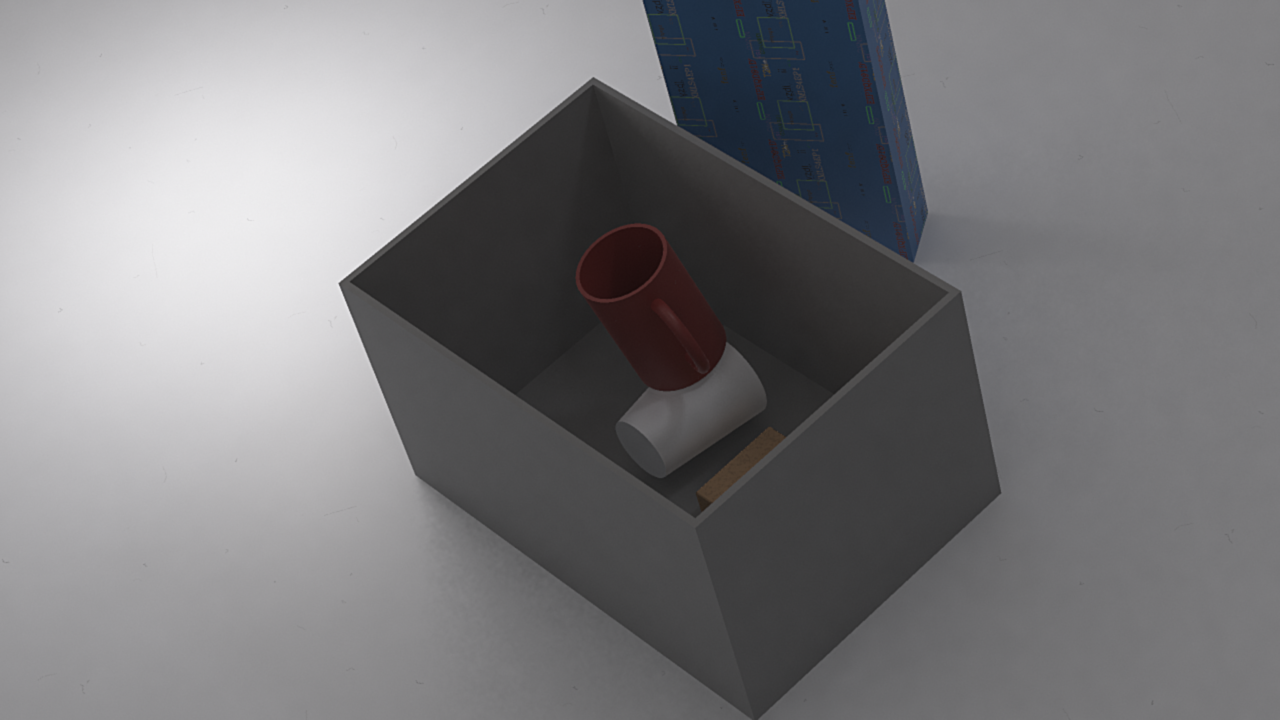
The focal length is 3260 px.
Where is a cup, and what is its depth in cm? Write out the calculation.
Position in the image: (691, 415)
Opposite edges: (627, 452), (751, 368)
Size in pixels = √((751 − 627)² + (452 − 368)²) = 150 px
Actual size ≈ 11.3 cm
Distance from the camera = focal length × actual size / size in pixels = 3260 × 11.3 / 150 = 245.6 cm
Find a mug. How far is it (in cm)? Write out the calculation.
Position in the image: (651, 307)
Opposite edges: (603, 236), (701, 378)
Size in pixels = √((701 − 603)² + (378 − 236)²) = 173 px
Actual size ≈ 12.8 cm
Distance from the camera = focal length × actual size / size in pixels = 3260 × 12.8 / 173 = 241.2 cm
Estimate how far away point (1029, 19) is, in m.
2.734
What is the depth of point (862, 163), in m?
2.502
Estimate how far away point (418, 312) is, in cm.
244.1
